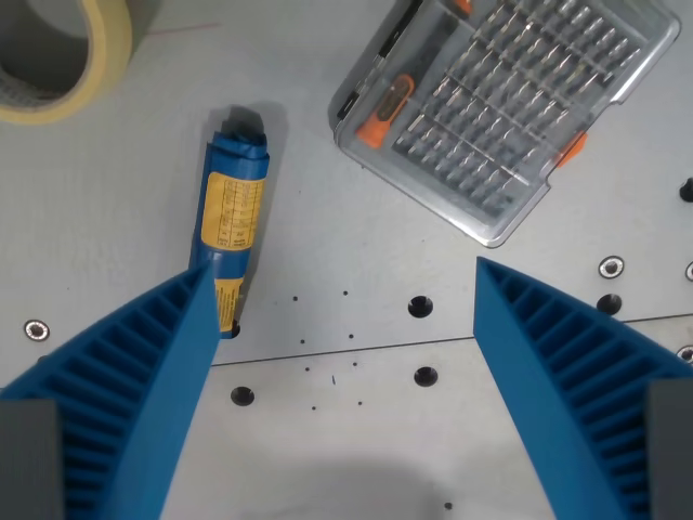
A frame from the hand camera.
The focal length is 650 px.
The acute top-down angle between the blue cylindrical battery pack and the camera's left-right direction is 76 degrees.
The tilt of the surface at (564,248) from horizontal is 0 degrees.
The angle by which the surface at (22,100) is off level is 90 degrees.
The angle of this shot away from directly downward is 26 degrees.
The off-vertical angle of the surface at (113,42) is 4 degrees.
